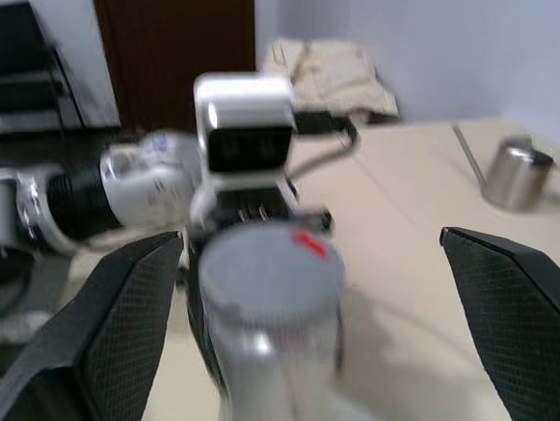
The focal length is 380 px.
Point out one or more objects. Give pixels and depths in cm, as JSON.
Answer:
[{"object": "lid", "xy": [269, 268], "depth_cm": 12.3}]

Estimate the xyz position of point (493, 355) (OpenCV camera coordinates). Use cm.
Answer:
(4.4, 3.0, 7.9)

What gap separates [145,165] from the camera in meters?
0.253

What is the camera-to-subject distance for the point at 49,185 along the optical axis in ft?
0.845

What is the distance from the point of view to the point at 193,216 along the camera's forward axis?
21.3cm

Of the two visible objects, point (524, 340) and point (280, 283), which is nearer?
point (524, 340)

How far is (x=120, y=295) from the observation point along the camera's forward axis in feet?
0.219

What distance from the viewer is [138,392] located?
7.3 centimetres

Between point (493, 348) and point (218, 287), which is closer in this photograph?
point (493, 348)

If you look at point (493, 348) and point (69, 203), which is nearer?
point (493, 348)

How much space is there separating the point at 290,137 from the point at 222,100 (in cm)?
3.5

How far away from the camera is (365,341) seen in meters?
0.344

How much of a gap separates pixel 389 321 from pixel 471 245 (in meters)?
0.300

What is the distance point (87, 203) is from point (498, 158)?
523 millimetres

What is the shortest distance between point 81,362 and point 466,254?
8.0cm

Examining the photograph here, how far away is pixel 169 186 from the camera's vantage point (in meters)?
0.254

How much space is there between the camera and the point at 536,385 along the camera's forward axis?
0.066 metres

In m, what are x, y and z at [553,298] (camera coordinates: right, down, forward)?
(0.046, 0.015, 0.063)
